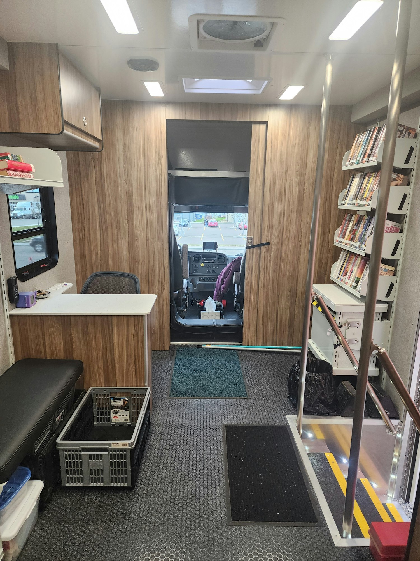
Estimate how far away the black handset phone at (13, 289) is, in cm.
231.8
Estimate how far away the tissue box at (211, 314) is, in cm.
438.9
